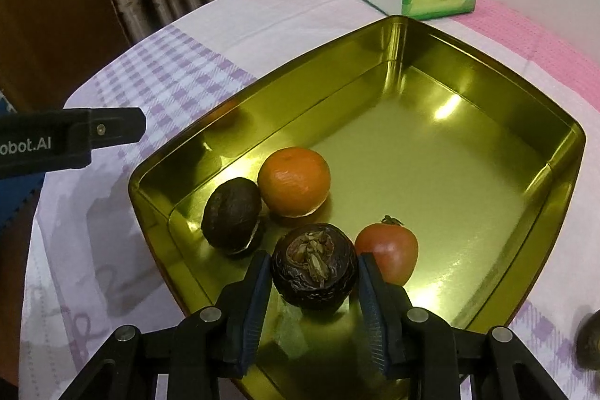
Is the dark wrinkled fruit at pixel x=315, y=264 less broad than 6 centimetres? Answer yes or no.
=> Yes
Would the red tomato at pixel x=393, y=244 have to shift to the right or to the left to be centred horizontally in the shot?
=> Left
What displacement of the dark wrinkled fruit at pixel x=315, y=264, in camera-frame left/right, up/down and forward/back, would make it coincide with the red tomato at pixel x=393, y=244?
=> 3.6 centimetres to the right, 0.2 centimetres up, 2.1 centimetres forward
